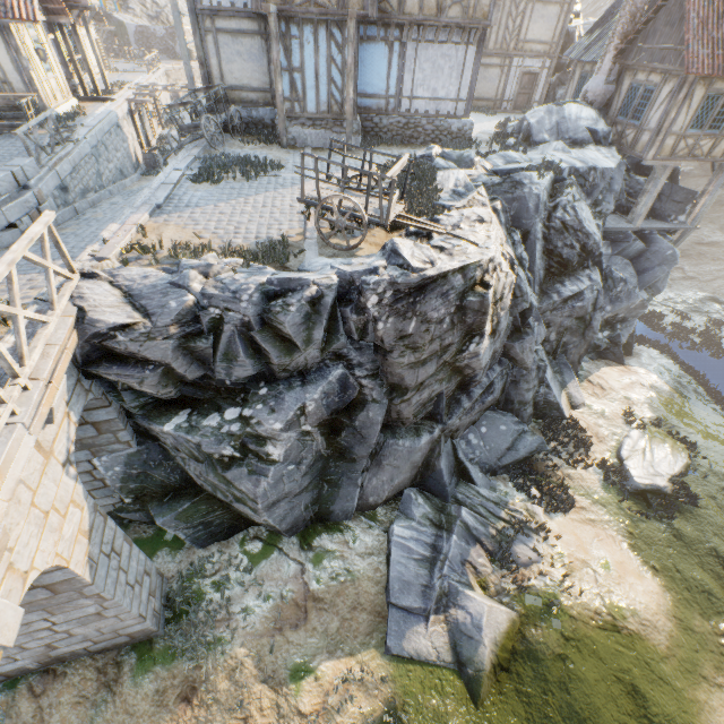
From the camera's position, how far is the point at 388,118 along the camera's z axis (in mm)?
15594

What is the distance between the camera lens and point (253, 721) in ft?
23.8

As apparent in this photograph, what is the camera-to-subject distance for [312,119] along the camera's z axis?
1439cm

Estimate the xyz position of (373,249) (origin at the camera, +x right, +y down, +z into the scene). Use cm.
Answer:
(27, -256, 823)

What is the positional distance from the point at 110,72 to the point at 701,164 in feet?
174

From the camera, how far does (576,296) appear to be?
45.3ft

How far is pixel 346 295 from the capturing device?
7188mm

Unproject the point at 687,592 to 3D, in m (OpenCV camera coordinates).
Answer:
(9.57, 6.78, 10.66)

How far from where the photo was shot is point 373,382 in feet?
26.7

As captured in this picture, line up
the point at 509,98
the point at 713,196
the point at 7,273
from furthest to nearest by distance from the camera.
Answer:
the point at 509,98
the point at 713,196
the point at 7,273

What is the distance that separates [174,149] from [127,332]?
34.8 feet

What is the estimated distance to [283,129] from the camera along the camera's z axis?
46.4 feet

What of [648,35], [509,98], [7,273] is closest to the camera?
[7,273]

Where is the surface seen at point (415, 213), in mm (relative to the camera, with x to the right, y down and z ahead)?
(1431, -3962, 9641)

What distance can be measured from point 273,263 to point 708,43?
18.8 metres

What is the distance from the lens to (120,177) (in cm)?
1780

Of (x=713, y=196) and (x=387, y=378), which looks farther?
(x=713, y=196)

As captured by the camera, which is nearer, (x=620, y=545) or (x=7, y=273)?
(x=7, y=273)

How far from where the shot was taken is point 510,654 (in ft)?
28.1

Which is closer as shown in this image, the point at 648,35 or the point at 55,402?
the point at 55,402

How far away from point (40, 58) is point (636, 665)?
94.9ft

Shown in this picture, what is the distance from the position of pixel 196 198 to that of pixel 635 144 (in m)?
18.8

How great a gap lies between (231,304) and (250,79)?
1392 centimetres
